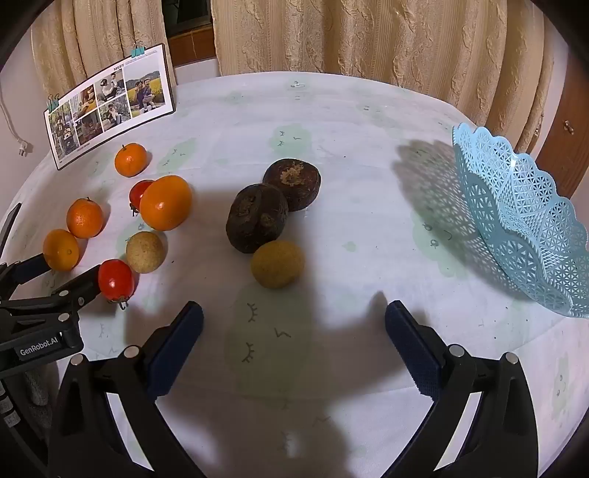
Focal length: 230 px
(1) Give the range difference of pixel (x=358, y=249) relative to pixel (x=275, y=417). Give it in centimeters. Roughly is fine. Spell it out.
Solution: five centimetres
(2) Give the range difference of pixel (x=214, y=74) relative to pixel (x=228, y=265). Give it in centimeters. Roughly is fine. Spell it out.
Solution: forty-three centimetres
(3) depth from camera for pixel (x=274, y=217)
Give it in centimeters. Roughly is fine. Spell it out.
Solution: twelve centimetres
